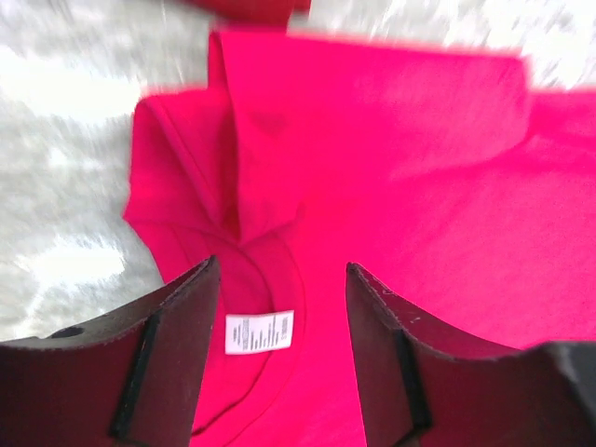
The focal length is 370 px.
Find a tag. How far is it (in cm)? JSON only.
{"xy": [251, 334], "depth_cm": 22.5}
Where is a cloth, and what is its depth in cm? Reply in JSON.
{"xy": [416, 165], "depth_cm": 23.0}
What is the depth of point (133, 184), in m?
0.182
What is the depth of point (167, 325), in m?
0.092
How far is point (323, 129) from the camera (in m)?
0.204
